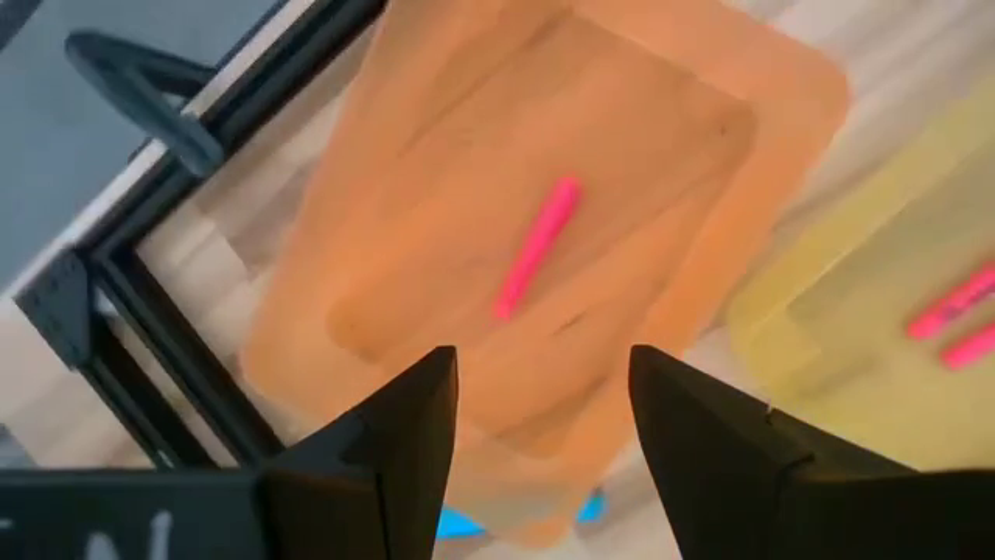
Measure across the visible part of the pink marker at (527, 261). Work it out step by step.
Actual size ~ 9.0 cm
Edge pixels: (496, 315), (575, 179)
Apparent size = sqrt((575 - 496)**2 + (315 - 179)**2) = 157 px
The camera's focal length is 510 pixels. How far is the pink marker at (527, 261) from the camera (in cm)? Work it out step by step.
Distance = focal length * actual size / apparent size = 510 * 9.0 / 157 = 29.2 cm
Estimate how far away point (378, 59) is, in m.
0.23
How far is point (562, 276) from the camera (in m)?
0.29
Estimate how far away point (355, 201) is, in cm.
29.9
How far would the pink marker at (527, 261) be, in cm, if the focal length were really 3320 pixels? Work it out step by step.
Distance = focal length * actual size / apparent size = 3320 * 9.0 / 157 = 190.3 cm
